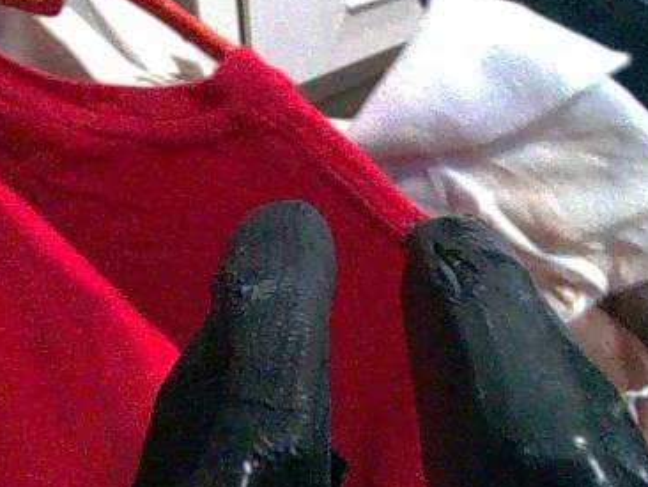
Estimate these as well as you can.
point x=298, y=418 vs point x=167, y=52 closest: point x=298, y=418
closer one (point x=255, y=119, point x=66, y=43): point x=255, y=119
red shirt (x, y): x=91, y=294
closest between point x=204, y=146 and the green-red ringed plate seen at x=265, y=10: no green-red ringed plate visible
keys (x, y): no keys visible
